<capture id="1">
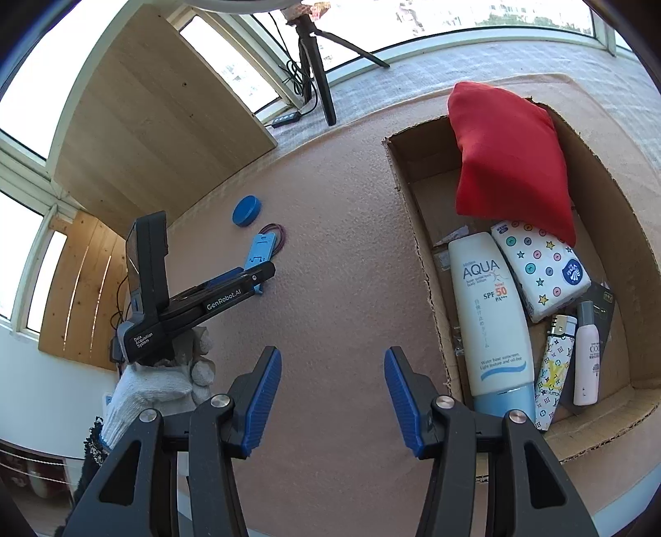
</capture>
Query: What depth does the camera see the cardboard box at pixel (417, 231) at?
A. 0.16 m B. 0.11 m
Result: A
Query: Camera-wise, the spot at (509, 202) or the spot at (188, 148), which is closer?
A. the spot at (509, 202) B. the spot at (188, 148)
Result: A
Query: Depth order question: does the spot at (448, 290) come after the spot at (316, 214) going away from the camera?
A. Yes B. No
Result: B
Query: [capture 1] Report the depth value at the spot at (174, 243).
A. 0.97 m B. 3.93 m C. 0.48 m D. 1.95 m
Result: C
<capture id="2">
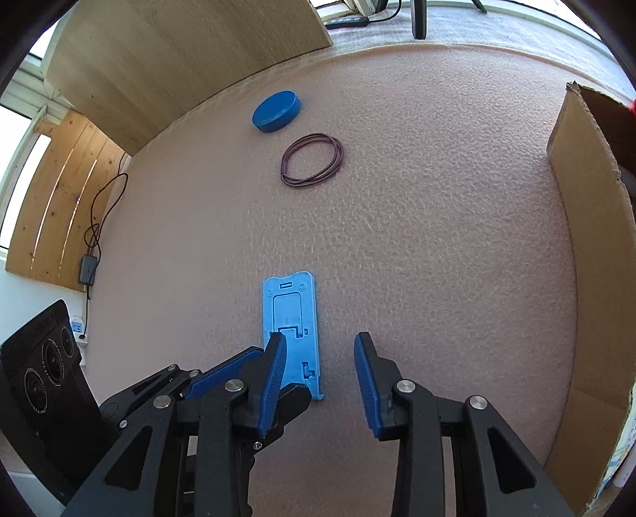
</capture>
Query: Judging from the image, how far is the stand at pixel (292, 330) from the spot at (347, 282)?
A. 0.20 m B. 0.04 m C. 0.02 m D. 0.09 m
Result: B
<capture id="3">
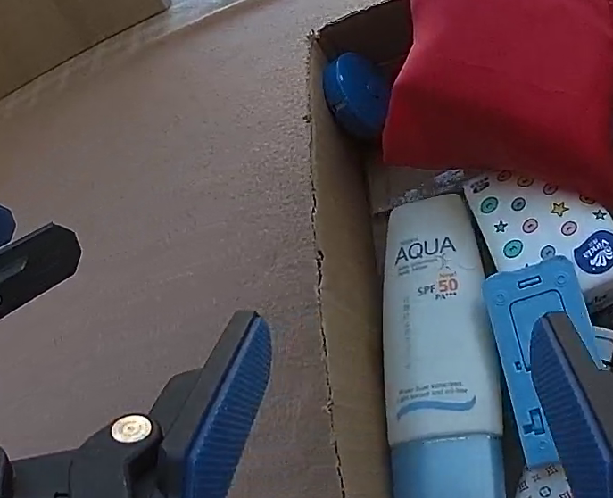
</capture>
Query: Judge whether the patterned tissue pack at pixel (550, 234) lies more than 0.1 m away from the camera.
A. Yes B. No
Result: A
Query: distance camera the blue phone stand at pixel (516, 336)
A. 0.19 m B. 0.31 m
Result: A
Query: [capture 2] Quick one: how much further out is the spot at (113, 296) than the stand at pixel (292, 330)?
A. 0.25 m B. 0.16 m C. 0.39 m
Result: B
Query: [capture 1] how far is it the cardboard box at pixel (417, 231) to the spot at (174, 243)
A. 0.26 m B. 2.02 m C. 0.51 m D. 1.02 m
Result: C
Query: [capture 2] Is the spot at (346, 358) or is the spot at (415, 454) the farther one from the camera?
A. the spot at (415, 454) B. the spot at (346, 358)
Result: B
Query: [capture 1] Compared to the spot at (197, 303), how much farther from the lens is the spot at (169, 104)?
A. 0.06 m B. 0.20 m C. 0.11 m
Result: C
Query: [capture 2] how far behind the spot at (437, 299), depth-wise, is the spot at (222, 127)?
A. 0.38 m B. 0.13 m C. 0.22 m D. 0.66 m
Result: B
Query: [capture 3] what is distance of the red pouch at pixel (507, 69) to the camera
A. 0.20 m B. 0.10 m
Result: A
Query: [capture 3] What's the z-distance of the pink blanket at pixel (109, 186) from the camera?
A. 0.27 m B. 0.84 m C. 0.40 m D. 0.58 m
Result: C
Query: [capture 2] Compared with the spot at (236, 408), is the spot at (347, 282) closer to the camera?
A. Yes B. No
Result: B
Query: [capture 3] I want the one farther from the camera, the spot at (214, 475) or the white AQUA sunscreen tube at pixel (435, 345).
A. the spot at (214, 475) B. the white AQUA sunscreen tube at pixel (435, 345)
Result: B
